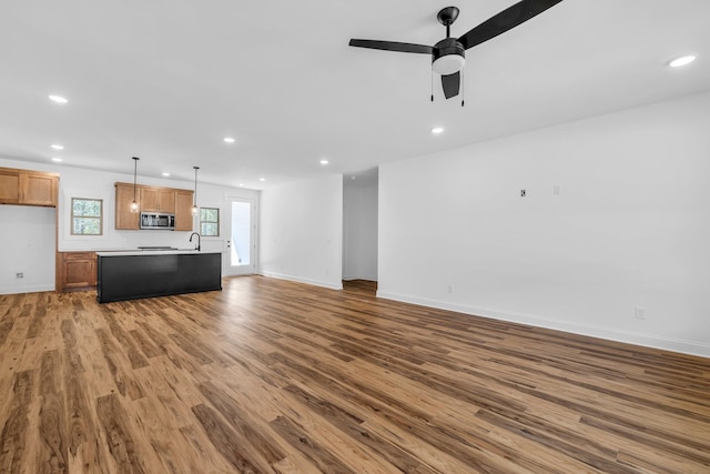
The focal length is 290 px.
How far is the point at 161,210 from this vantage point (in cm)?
758

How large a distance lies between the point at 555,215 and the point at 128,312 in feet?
21.9

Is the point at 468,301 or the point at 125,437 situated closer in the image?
the point at 125,437

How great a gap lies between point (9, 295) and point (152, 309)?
376 cm

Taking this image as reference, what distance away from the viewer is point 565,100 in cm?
331

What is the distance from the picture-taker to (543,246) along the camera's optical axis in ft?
13.6

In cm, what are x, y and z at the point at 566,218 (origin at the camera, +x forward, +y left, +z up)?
(396, -287, 26)

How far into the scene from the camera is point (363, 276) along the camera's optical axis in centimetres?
899

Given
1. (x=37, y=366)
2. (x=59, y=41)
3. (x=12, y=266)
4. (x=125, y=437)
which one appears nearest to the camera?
(x=125, y=437)

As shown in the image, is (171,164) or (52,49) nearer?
(52,49)

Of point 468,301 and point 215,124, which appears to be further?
point 468,301

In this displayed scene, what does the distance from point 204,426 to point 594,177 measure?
4910 millimetres

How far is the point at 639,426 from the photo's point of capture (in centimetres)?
196

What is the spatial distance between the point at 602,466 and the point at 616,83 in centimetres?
338

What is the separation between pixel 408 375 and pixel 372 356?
0.51 meters

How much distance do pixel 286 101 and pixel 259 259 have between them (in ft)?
24.0

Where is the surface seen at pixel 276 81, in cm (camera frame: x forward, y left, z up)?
(293, 79, 156)

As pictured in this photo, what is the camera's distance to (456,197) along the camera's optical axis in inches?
199

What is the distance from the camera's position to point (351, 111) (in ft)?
11.9

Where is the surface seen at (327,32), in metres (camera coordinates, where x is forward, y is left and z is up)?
(2.22, 0.21, 1.55)

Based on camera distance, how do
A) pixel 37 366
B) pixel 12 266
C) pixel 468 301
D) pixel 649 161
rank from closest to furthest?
pixel 37 366, pixel 649 161, pixel 468 301, pixel 12 266

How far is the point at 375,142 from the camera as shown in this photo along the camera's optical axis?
4824 millimetres

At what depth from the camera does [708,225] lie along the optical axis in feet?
10.3
